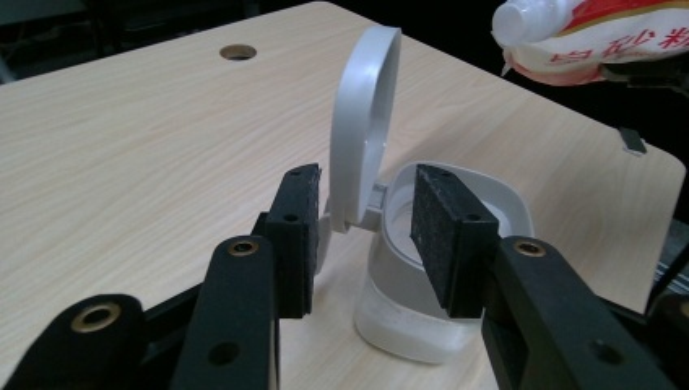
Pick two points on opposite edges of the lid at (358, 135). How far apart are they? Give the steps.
True size: about 8.3 cm
Endpoints: (345, 230), (374, 26)
Apparent size = sqrt((374 - 345)^2 + (230 - 26)^2) = 206 px
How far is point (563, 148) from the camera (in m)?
0.40
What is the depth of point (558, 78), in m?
0.23
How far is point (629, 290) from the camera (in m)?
0.28
